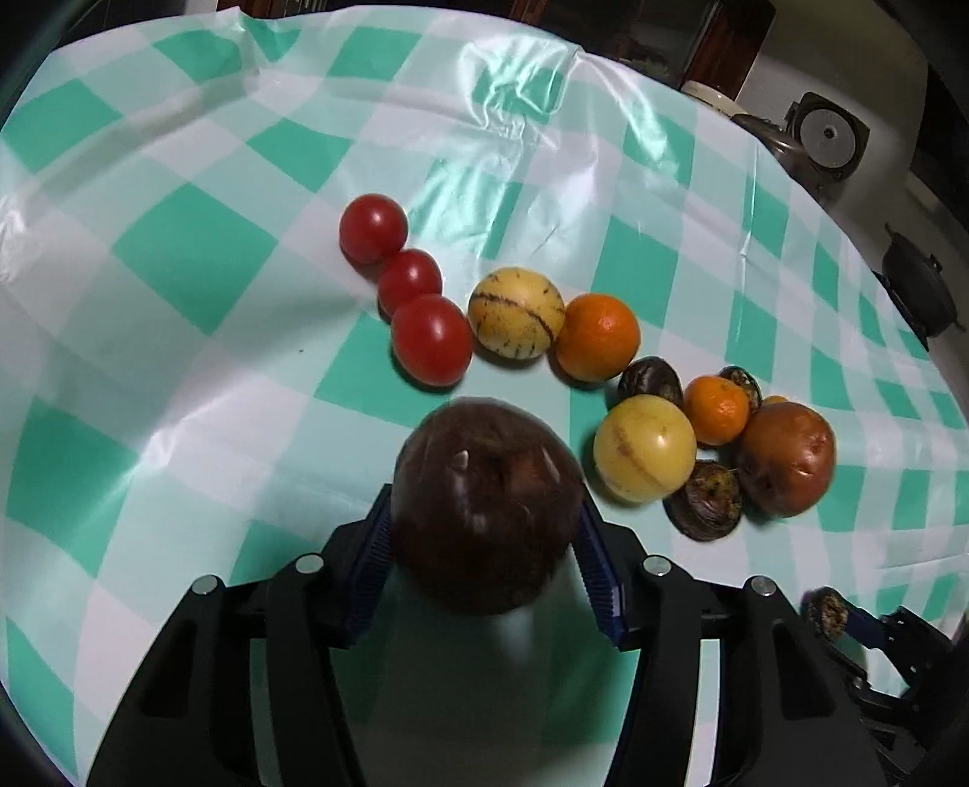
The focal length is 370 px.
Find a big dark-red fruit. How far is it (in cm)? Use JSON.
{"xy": [485, 503], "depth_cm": 8.2}
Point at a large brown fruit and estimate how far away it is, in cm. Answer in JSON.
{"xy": [788, 457], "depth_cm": 13.7}
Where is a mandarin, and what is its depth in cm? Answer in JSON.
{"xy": [718, 409], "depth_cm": 17.0}
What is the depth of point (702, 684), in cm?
10.5
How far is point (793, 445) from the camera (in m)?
0.14
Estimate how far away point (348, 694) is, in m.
0.08
